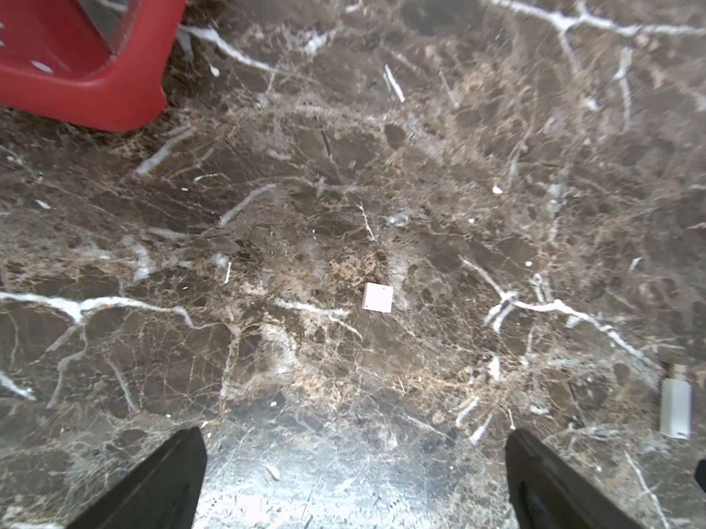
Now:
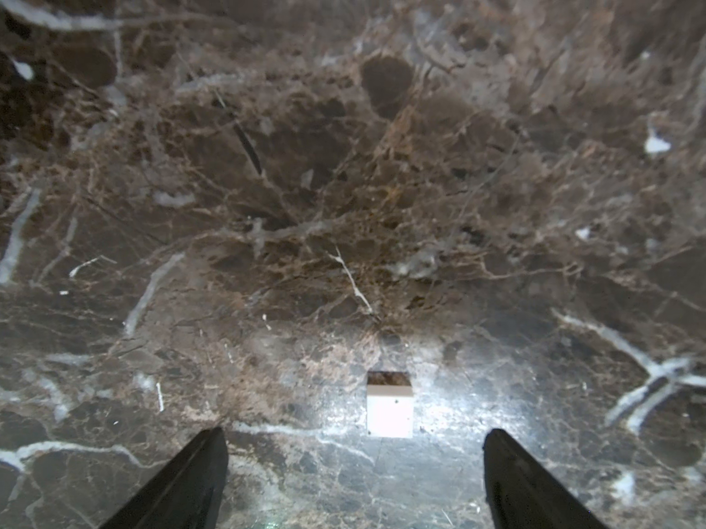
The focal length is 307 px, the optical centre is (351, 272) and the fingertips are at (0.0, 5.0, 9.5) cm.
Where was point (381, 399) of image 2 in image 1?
[375, 286]
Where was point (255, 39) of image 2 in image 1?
[340, 99]
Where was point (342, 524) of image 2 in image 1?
[333, 388]
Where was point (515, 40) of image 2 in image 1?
[446, 135]
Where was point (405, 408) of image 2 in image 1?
[388, 294]
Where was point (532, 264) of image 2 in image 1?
[450, 230]
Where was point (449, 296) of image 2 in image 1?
[413, 239]
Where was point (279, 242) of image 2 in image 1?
[331, 191]
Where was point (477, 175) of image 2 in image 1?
[429, 184]
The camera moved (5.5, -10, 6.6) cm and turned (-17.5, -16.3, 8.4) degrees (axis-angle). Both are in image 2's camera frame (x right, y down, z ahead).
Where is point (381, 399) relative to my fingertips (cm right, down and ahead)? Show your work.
Same point in image 1: (375, 286)
Lens distortion: small
Without the rotation = (375, 286) rotated by (17.5, 16.3, -8.4) degrees = (465, 177)
Shift in y = 177 - 399 = -222 px
Pixels from centre = 177 - 272 = -95 px
Depth = (focal length * move down - pixels from centre * move ahead) / shift = (307 * (-10) - (-95) * 6.6) / (-222) = (-3070 - (-627)) / (-222) = -2443 / (-222) = 11.0 cm
Right of the camera ≈ 1.1 cm
Down from the camera ≈ 4.3 cm
Offset = (right, down, depth) - fingertips = (1.1, 4.3, 11.0) - (0.0, 5.0, 9.5) = (1.1, -0.7, 1.5) cm
Between the fingers? no
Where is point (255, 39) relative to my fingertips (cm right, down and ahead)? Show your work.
Same point in image 1: (340, 99)
Lens distortion: small
Without the rotation = (340, 99) rotated by (17.5, 16.3, -8.4) degrees = (397, -65)
Shift in x = 397 - 255 = 142 px
Pixels from centre = 397 - 351 = 46 px
Depth = (focal length * move right - pixels from centre * move ahead) / shift = (307 * 5.5 - 46 * 6.6) / 142 = (1688.5 - 303.6) / 142 = 1384.9 / 142 = 9.8 cm
Right of the camera ≈ -3.1 cm
Down from the camera ≈ -7.0 cm
Offset = (right, down, depth) - fingertips = (-3.1, -7.0, 9.8) - (0.0, 5.0, 9.5) = (-3.1, -12.0, 0.3) cm
Between the fingers? no
